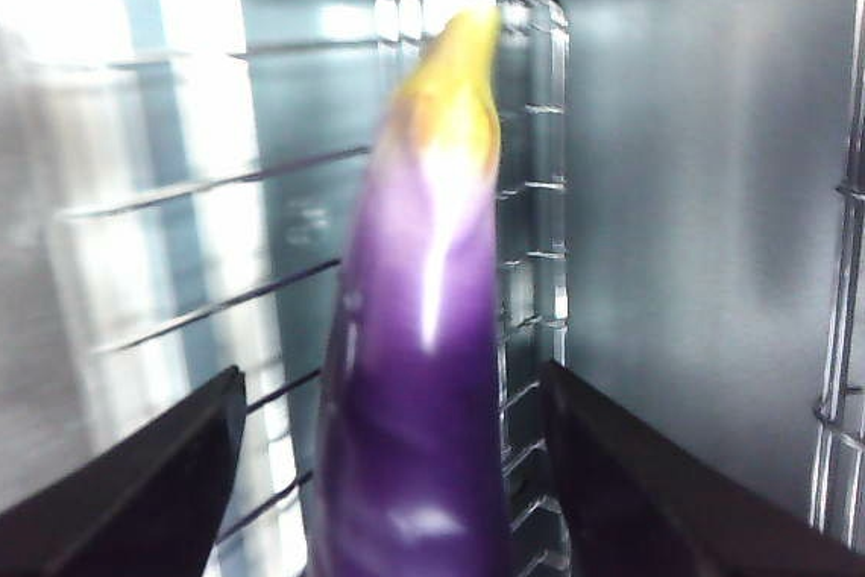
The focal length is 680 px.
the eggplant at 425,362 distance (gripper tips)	1 in
